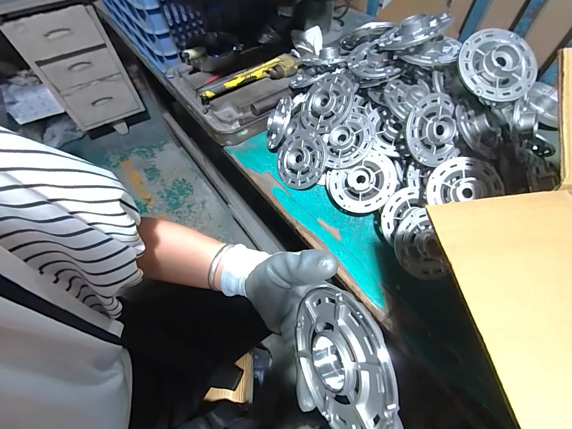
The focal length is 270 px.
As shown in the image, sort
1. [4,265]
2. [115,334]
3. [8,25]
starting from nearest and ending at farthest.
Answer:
1. [4,265]
2. [115,334]
3. [8,25]

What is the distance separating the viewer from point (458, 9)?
77.9 cm

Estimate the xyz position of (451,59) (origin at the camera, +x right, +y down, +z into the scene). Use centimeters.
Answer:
(25.9, -24.4, 42.5)

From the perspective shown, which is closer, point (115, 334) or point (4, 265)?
point (4, 265)

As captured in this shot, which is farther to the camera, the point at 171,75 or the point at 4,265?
the point at 171,75

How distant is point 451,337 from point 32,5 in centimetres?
181.7

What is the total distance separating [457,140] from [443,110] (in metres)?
0.06

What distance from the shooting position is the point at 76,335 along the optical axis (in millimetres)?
219

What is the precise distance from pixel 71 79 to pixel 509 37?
1.70 metres

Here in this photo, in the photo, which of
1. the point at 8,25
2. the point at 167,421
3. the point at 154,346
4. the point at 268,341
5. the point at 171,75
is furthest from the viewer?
the point at 8,25

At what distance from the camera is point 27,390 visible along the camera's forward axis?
193 mm

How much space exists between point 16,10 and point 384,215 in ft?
5.42

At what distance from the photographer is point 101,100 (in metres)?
1.43

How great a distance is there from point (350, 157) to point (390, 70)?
0.524 ft

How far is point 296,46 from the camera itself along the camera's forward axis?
0.69 m

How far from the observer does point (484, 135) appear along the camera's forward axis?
0.43m

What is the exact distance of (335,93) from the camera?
1.650 feet

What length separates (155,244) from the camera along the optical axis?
1.073ft

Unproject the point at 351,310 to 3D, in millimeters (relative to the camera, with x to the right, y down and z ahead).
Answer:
(49, 71, 200)

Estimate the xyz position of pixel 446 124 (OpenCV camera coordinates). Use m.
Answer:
(0.250, -0.140, 0.421)

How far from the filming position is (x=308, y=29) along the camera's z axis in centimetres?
66.9

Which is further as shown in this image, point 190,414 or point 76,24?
point 76,24

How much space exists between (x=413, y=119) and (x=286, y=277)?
33.5 centimetres
